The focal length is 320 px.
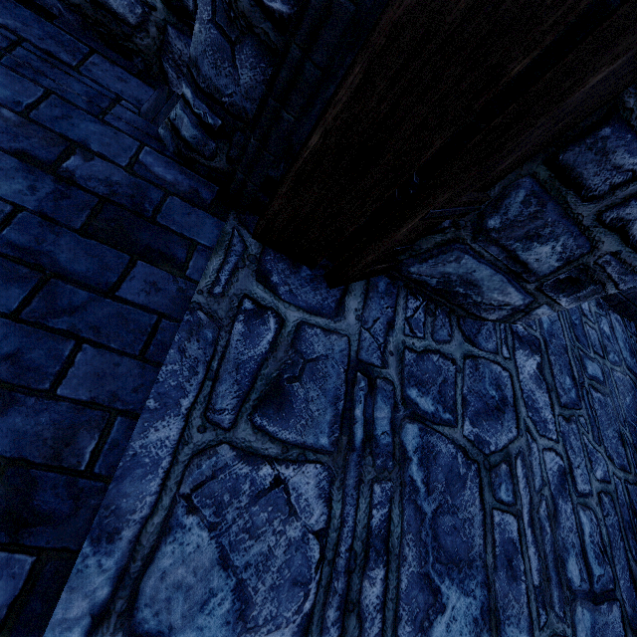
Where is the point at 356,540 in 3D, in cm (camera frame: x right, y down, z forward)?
(16, 91, 130)

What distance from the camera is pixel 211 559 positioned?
103 cm

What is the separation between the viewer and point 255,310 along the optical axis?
1438 mm

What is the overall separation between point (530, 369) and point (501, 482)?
1.03m

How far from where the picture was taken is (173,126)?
144cm

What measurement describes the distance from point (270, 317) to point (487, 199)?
3.56ft

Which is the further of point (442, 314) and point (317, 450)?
point (442, 314)

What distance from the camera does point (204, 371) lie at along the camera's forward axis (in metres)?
1.23

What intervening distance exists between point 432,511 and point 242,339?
4.03 ft

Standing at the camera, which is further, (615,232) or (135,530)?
(615,232)

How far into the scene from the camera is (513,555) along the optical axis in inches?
67.1

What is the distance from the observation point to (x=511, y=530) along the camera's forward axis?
176 centimetres

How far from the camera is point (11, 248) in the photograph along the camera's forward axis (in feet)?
3.46

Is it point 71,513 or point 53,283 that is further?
point 53,283

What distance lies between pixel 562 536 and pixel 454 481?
3.22ft

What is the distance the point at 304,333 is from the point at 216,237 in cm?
61

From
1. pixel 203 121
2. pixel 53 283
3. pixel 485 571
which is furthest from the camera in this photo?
pixel 485 571

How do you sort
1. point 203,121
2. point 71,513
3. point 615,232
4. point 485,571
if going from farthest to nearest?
point 485,571
point 615,232
point 203,121
point 71,513

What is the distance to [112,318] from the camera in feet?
3.72

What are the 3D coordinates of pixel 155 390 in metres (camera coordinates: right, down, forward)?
(-0.57, 0.25, 1.12)

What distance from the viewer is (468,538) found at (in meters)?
1.59

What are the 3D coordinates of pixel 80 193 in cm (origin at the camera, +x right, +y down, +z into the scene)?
(-92, -48, 123)

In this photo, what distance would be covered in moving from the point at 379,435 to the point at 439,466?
0.41 meters
